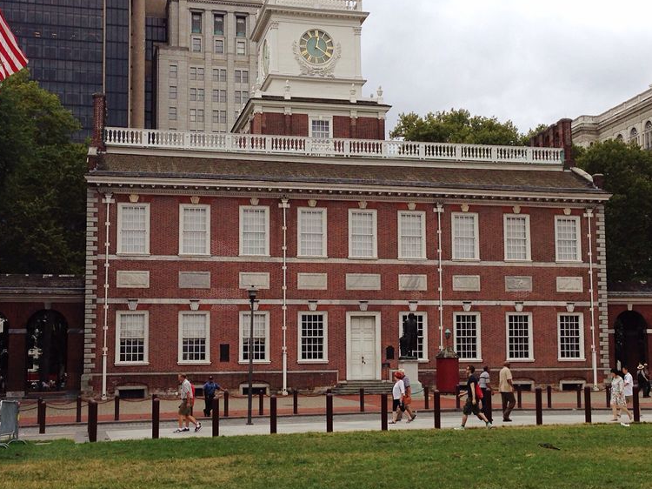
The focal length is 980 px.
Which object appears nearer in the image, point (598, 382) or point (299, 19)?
point (598, 382)

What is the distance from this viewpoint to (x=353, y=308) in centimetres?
4133

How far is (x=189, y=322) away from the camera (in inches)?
1570

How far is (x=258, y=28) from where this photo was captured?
53.8 metres

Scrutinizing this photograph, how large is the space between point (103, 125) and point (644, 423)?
2623 centimetres

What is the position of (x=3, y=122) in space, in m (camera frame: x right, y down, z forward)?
(-10.87, -4.13, 33.76)

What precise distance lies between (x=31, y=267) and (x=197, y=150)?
13230 millimetres

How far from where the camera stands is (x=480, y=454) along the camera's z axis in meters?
17.3

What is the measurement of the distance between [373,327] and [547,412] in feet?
41.2

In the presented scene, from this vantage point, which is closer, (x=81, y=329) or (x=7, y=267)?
(x=81, y=329)

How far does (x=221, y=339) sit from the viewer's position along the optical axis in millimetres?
39928

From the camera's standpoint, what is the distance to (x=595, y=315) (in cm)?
4327

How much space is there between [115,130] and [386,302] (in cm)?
1440

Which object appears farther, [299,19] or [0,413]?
[299,19]

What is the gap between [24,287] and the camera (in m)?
40.2

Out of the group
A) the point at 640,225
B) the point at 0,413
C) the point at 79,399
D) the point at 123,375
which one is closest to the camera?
the point at 0,413

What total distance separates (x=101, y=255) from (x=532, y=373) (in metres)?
18.7

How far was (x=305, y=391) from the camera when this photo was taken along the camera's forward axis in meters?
40.2

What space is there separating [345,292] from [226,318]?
510 centimetres

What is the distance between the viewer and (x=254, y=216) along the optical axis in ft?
135

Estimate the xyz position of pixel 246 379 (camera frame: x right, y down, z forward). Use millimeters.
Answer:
(-3172, 5406, 39465)

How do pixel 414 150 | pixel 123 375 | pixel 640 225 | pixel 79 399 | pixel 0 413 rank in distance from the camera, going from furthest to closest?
pixel 640 225 → pixel 414 150 → pixel 123 375 → pixel 79 399 → pixel 0 413

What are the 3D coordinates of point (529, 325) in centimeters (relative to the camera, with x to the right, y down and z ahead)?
(890, 355, 4263)
